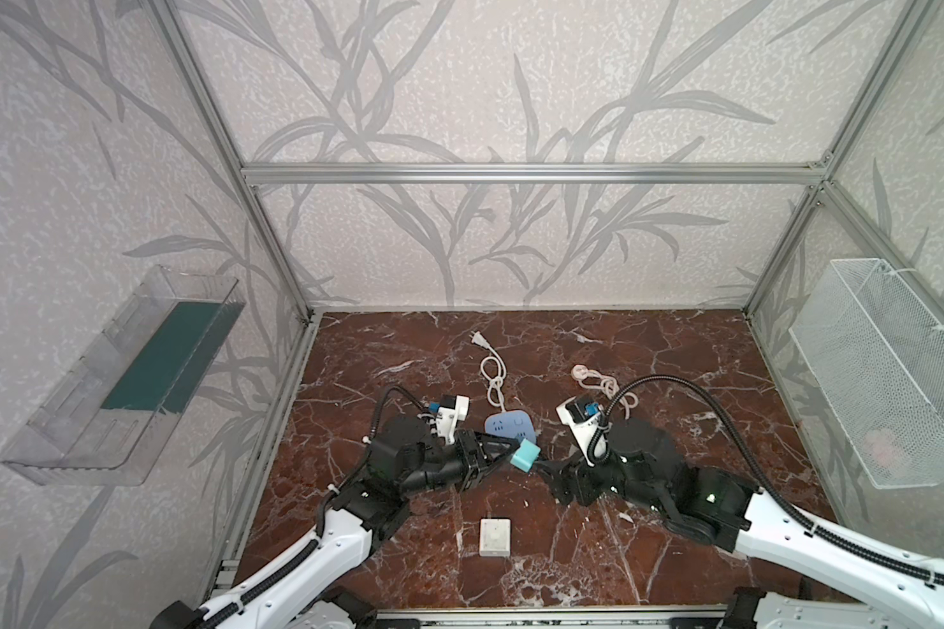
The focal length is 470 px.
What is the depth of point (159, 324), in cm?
76.5
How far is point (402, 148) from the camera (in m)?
0.947
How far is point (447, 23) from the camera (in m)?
0.783
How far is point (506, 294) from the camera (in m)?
1.252
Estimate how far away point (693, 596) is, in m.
0.805
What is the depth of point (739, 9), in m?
0.775
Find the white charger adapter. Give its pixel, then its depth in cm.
(495, 541), 83.5 cm
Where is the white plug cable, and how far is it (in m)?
(493, 369), 1.115 m
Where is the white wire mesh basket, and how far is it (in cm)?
(924, 425), 62.4 cm
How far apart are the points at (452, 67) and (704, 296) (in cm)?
84.8
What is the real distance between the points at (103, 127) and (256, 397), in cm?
58.4
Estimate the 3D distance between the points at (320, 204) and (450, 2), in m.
0.486
